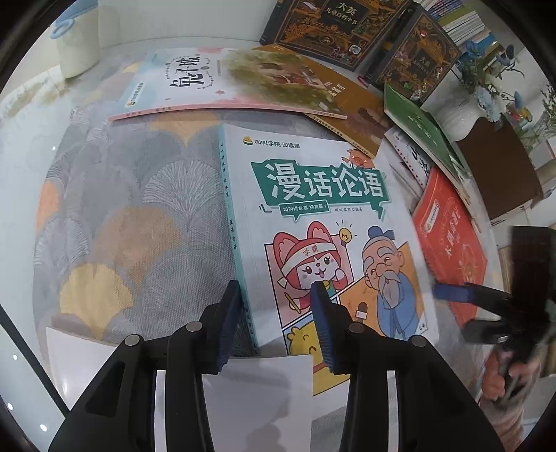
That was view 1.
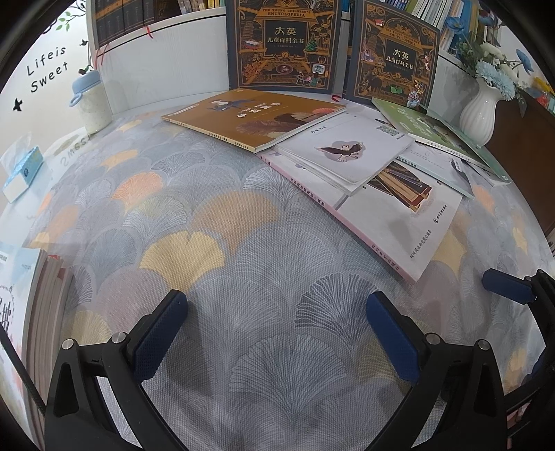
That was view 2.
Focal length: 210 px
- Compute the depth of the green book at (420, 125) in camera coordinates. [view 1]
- 26 centimetres
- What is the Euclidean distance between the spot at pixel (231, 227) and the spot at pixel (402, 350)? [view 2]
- 12 centimetres
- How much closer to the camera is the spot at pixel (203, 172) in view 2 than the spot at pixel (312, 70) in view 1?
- 6 centimetres
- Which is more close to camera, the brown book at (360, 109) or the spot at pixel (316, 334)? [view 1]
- the spot at pixel (316, 334)
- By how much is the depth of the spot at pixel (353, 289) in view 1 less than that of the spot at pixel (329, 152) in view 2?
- 4 centimetres
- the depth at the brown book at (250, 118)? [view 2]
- 22 centimetres
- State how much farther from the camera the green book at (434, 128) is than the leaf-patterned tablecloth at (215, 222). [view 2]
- 13 centimetres
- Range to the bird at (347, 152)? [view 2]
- 18 centimetres
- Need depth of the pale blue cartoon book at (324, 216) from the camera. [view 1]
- 15 centimetres
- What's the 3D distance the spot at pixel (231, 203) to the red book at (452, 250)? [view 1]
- 26 centimetres
